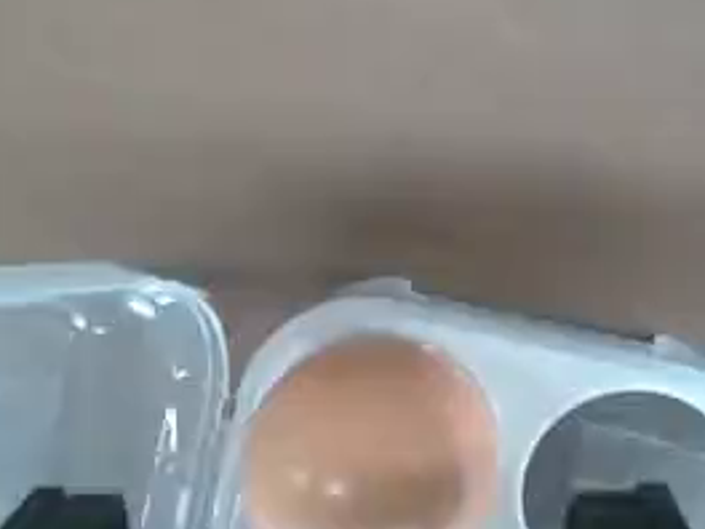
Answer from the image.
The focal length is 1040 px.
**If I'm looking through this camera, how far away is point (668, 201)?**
21.0 cm

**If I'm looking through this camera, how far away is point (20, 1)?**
22.2 cm

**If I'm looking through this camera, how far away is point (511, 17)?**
20.8 cm

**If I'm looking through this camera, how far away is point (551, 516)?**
20.6 cm

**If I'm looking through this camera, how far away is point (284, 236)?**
22.2 cm

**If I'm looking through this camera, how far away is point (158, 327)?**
18.7 cm

